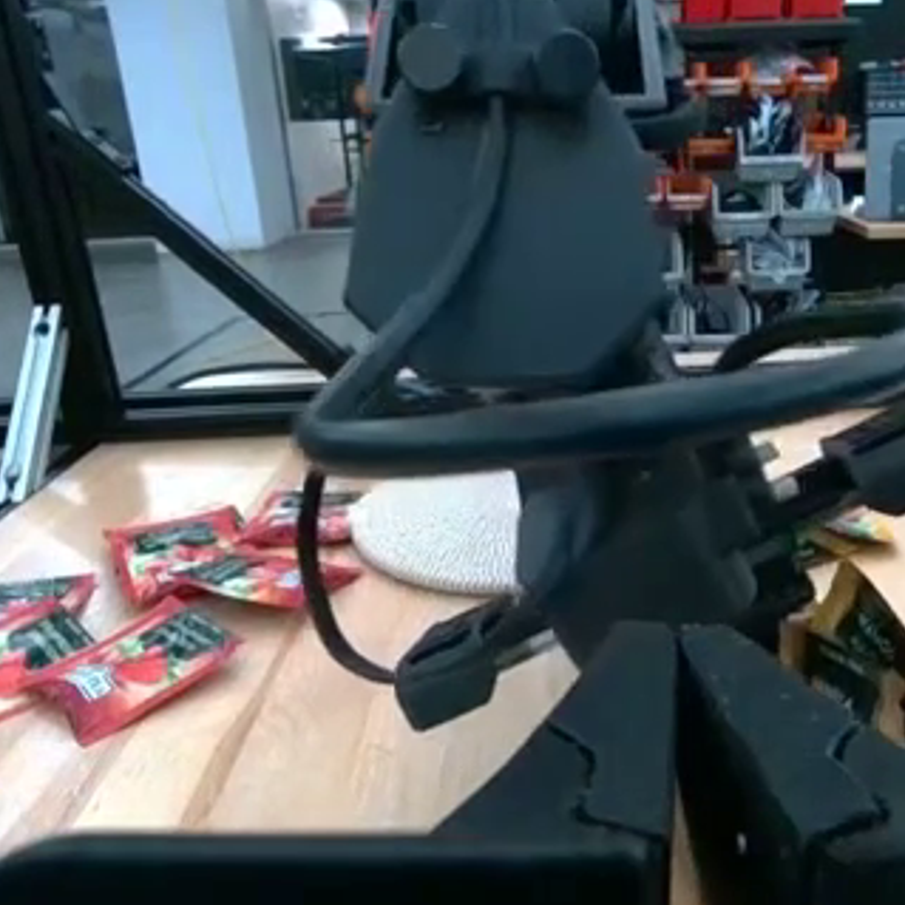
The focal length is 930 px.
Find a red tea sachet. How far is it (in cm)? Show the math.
Location: (168, 651)
Endpoints: (65, 711), (213, 622)
Size in pixels = sqrt((213 - 65)^2 + (711 - 622)^2) = 173 px
Physical size: about 7.1 cm
Depth = focal length * physical size / size in pixels = 930 * 7.1 / 173 = 38.2 cm
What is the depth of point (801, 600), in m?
0.26
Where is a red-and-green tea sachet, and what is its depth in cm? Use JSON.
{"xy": [251, 577], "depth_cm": 46.7}
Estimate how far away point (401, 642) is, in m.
0.43
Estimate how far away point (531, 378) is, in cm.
18.6
